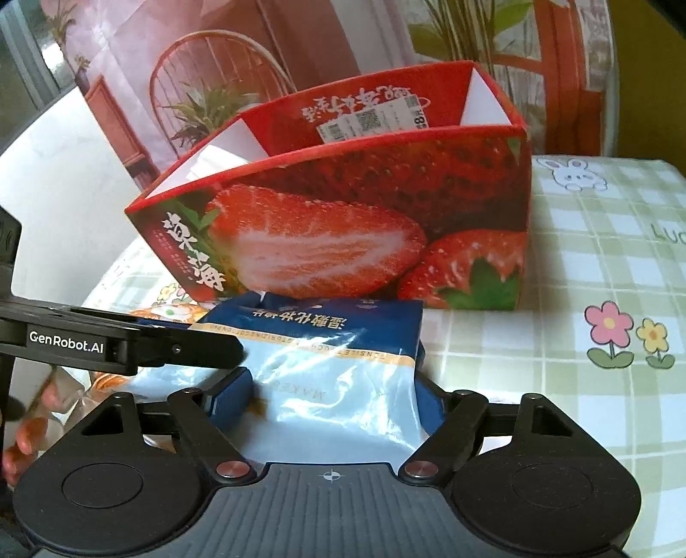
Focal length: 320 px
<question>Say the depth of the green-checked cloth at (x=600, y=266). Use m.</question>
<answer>0.188 m from the camera.</answer>
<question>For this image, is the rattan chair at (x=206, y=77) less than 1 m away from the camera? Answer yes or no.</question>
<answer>yes</answer>
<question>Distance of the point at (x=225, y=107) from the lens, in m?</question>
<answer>Its depth is about 0.523 m.</answer>
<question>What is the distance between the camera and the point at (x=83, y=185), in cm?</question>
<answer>It's about 86.8 cm away.</answer>
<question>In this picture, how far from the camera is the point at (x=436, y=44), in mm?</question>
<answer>336 mm from the camera.</answer>
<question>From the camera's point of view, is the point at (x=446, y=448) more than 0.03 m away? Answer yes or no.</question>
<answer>yes</answer>
